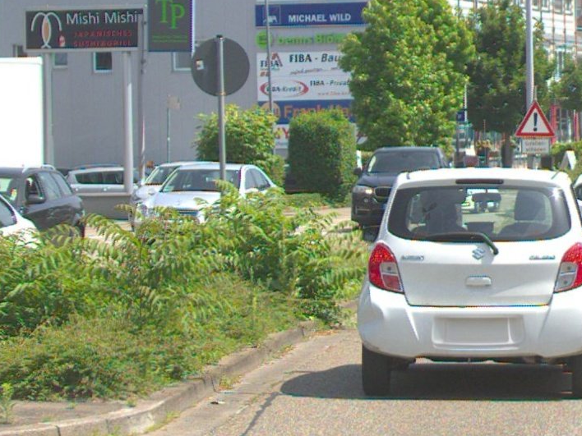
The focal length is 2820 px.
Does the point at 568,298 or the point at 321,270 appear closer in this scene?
the point at 568,298

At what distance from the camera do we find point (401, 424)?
55.9 feet

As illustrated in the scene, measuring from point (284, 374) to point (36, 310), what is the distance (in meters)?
2.62

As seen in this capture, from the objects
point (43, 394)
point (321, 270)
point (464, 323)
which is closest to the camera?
point (43, 394)

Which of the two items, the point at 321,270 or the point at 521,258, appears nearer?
the point at 521,258

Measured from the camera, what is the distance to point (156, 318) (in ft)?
60.4

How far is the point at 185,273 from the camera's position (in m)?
18.5

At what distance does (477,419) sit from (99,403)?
2379mm

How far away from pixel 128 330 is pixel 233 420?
1.42m

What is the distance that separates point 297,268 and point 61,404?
10.0m

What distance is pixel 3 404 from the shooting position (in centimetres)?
1510

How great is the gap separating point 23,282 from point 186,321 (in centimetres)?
112

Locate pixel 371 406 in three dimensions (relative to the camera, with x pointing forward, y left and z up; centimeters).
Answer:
(1824, -52, -121)

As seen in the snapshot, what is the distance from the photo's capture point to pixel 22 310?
1866cm

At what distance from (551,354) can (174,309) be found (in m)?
2.63

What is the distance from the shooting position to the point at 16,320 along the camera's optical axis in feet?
61.0

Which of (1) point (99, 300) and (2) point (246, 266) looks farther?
(2) point (246, 266)

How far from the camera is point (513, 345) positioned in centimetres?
1775

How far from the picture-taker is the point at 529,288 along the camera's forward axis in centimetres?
1797

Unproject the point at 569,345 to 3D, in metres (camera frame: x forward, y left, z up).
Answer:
(17.90, -1.77, -0.81)

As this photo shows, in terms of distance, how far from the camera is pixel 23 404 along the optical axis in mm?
14794

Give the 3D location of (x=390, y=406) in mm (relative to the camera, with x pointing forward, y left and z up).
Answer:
(18285, -645, -1215)

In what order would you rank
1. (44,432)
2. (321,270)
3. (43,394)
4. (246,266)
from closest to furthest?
(44,432) → (43,394) → (246,266) → (321,270)
